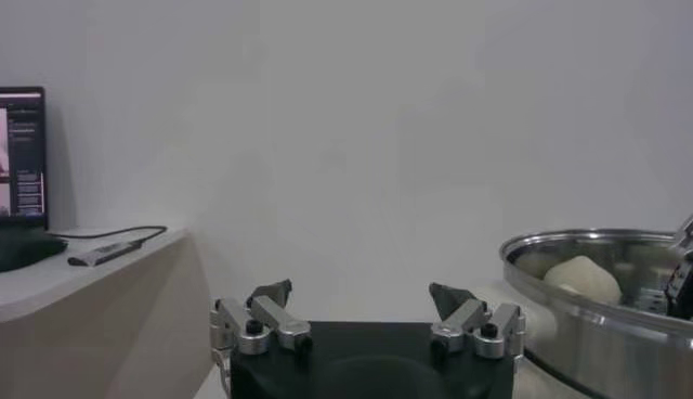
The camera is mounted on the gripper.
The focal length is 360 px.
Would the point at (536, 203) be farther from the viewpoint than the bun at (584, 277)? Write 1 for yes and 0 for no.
1
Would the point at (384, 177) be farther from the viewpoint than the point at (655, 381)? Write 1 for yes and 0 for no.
1
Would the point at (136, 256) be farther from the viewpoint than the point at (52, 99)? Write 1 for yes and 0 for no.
0
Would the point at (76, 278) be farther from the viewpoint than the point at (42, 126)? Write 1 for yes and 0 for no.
0
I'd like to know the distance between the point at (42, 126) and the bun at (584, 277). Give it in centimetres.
~86.6 centimeters
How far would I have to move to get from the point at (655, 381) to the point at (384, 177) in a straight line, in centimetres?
~46.0 centimeters
